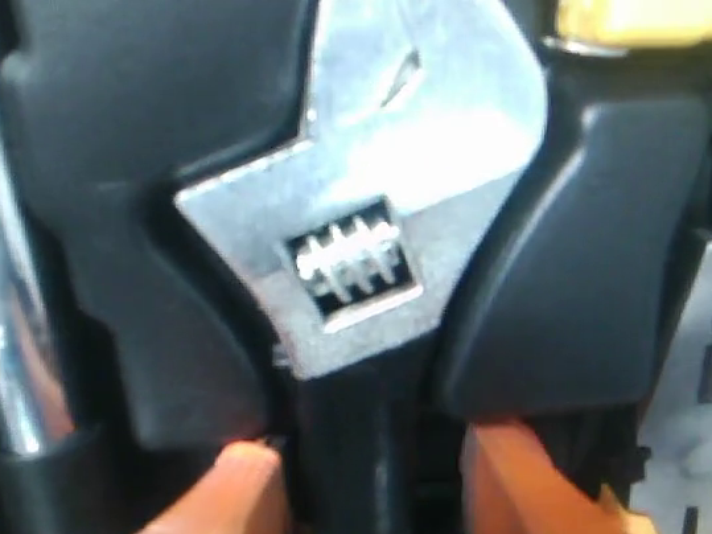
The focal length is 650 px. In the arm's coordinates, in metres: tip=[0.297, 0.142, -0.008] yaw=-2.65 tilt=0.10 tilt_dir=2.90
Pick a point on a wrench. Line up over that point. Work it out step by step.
Wrench: at (361, 237)
Spot straight below the gripper: (382, 463)
Offset right in the picture ≈ -0.005 m
Offset up in the picture ≈ 0.049 m
Picture right, in the arm's axes = (cos(yaw), sin(yaw)) = (cos(-2.65), sin(-2.65)) = (-0.882, -0.472)
Picture up, in the arm's axes = (-sin(yaw), cos(yaw)) = (0.472, -0.882)
Move = offset right * picture right + offset up * picture up = -0.005 * (-0.882, -0.472) + 0.049 * (0.472, -0.882) = (0.028, -0.041) m
Goal = tip + move = (0.297, 0.142) + (0.028, -0.041) = (0.325, 0.101) m
Distance to move = sqrt(0.028^2 + (-0.041)^2) = 0.050 m
Lined up to begin with (within 0.02 m)? 0.050 >= 0.02, so no
